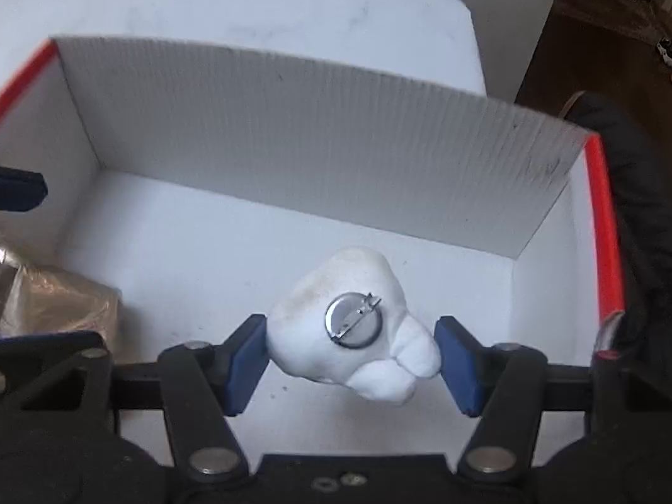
To fit around the white plush toy, the fingers should spread 40 mm.
Along the camera's viewing axis, the box is 225 mm out.
Between the packet and the white plush toy, the more distant from the lens is the packet.
